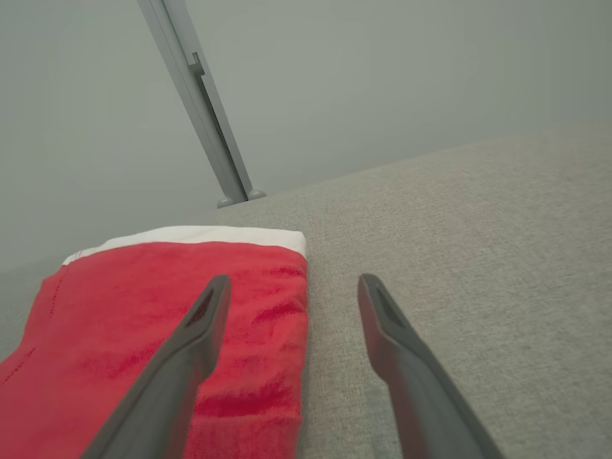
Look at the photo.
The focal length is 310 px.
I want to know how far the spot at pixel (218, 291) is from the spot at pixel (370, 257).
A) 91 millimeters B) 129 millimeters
B
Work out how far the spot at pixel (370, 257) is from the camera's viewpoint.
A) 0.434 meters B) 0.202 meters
B
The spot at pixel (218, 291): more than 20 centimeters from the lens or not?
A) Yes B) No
B
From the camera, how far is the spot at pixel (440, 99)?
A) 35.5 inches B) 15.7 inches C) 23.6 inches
C
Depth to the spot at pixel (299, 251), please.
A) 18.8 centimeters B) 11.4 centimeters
A
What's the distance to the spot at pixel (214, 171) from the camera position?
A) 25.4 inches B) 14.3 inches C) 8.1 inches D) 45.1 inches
A
